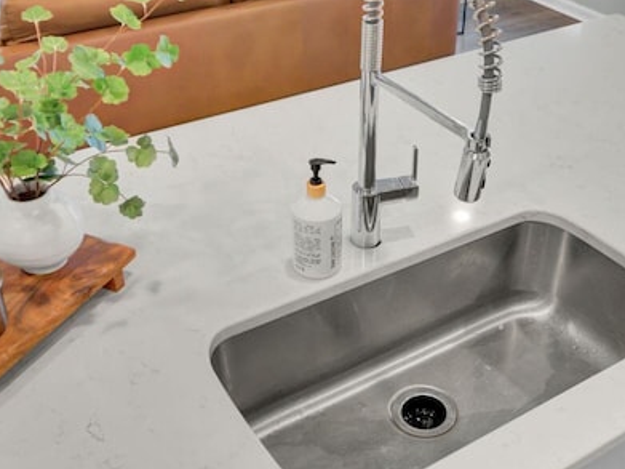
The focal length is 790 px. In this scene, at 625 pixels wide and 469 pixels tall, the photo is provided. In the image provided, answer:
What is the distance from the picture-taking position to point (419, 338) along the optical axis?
1.42 m

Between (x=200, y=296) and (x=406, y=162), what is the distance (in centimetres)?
52

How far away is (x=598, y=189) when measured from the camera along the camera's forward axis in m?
1.43

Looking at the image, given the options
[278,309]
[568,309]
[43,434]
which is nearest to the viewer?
[43,434]

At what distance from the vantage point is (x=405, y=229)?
52.9 inches

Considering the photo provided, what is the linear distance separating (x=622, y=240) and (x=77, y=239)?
0.86 m

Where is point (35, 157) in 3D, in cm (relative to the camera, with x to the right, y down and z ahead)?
(-35, -10, 105)

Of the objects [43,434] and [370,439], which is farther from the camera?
[370,439]

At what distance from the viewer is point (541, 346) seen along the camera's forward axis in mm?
1425

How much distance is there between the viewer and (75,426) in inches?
40.1

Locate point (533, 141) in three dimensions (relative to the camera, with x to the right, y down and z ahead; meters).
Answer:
(0.45, -0.19, 1.58)

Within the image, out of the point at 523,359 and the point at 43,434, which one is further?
the point at 523,359

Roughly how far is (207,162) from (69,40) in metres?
1.20

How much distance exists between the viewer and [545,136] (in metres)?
1.60

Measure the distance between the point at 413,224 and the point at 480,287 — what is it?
0.20 metres

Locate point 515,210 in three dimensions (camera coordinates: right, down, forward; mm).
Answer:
(361, -43, 1387)

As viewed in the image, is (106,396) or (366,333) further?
(366,333)

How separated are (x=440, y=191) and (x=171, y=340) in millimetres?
574

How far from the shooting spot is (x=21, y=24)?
8.00 feet

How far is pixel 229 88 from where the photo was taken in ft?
9.33

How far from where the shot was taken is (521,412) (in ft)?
4.32

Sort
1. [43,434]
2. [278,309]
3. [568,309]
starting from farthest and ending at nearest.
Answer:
[568,309]
[278,309]
[43,434]

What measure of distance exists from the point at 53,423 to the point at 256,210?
1.71ft
